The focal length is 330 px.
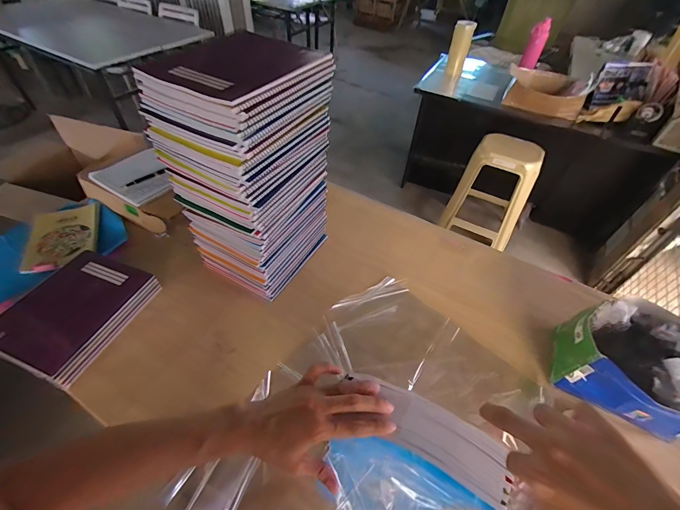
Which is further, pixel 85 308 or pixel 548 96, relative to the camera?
pixel 548 96

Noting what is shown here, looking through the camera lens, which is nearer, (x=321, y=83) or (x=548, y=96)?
(x=321, y=83)

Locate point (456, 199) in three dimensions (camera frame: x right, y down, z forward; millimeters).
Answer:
(812, -386, 2278)

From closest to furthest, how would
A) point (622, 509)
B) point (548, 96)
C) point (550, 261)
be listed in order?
point (622, 509)
point (548, 96)
point (550, 261)

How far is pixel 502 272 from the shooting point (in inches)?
35.26

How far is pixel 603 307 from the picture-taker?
0.68 metres

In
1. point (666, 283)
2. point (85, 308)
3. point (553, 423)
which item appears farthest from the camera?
point (666, 283)

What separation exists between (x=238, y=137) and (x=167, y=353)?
504 millimetres

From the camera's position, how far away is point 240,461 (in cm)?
56.6

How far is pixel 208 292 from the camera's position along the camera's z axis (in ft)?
2.59

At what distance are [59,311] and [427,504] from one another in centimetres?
82.3

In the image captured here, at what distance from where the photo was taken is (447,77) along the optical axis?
245.4cm

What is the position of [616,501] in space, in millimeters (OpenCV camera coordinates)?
(180, 161, 213)

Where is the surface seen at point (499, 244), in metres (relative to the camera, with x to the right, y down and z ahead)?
(1.098, -0.069, 2.248)

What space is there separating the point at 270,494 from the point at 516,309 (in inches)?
29.10

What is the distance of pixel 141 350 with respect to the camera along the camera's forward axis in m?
0.70

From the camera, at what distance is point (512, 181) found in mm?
2407

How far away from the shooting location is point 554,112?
6.385 ft

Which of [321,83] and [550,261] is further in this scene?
[550,261]

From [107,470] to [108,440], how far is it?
0.083 feet

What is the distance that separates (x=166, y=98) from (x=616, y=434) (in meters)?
0.70

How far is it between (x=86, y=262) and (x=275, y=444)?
73.0 centimetres

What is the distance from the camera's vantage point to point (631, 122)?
186.9 centimetres
